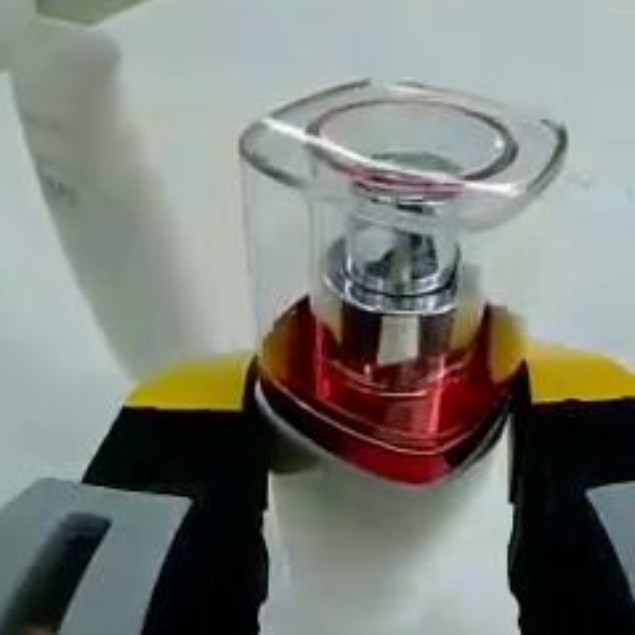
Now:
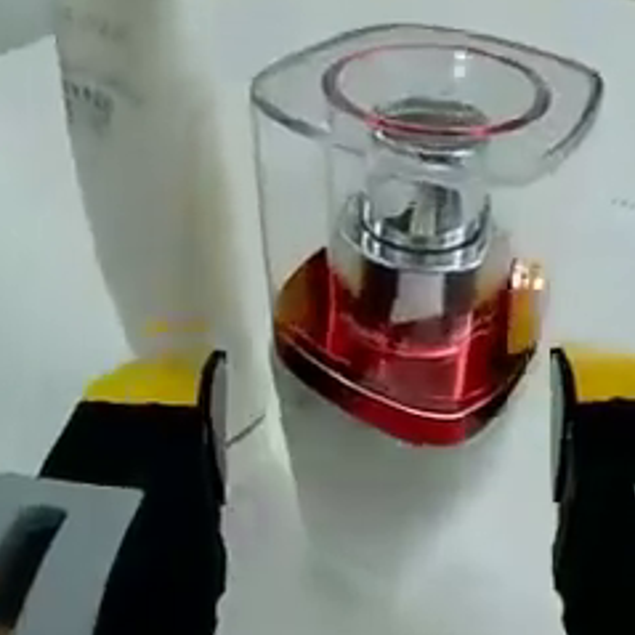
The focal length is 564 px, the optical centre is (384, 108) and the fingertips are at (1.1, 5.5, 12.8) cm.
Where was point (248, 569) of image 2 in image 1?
[279, 584]
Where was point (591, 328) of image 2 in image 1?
[548, 324]
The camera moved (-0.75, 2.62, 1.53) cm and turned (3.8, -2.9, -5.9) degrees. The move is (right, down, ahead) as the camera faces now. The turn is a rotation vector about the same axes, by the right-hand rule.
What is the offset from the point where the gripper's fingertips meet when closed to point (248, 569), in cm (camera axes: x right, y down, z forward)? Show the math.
In image 1: (279, 584)
Lens distortion: too large to triangulate
Depth ≈ 13.5 cm
Right of the camera ≈ -4.5 cm
Down from the camera ≈ 15.2 cm
From the fingertips = (right, down, depth) - fingertips = (-4.5, 15.2, 13.5) - (1.1, 5.5, 12.8) = (-5.6, 9.7, 0.7) cm
If I closed now, would that point be between the fingertips? no
